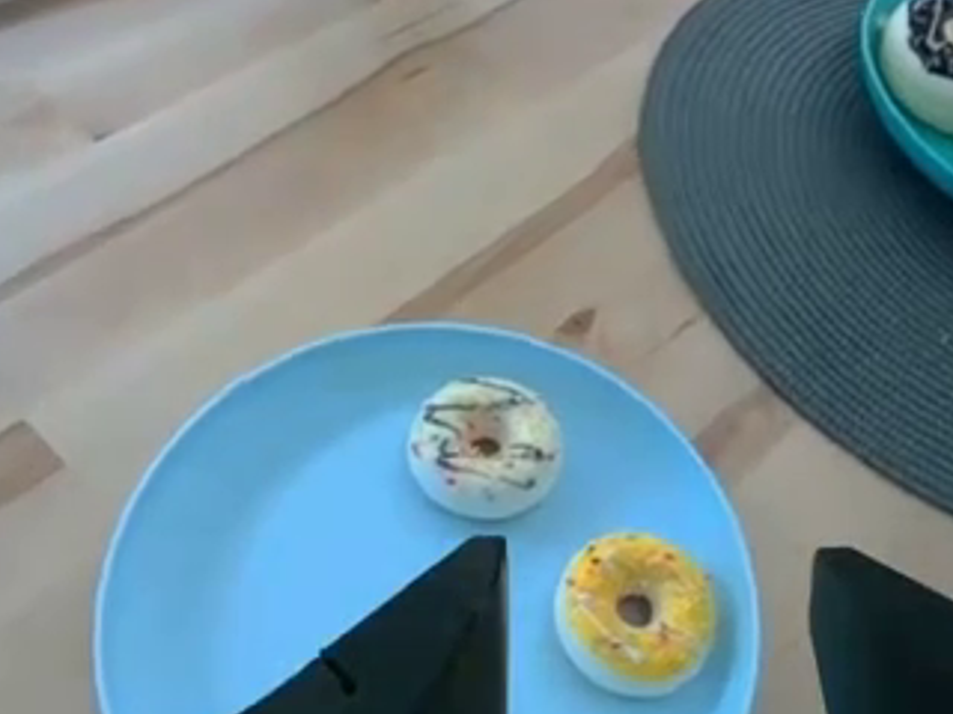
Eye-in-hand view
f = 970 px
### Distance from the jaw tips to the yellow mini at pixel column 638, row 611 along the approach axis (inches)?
6.3

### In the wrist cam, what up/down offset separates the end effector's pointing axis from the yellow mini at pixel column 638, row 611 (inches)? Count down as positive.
3.9

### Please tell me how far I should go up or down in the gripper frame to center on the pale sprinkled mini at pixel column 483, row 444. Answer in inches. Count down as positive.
2.2

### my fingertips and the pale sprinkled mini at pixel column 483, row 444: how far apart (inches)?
8.0

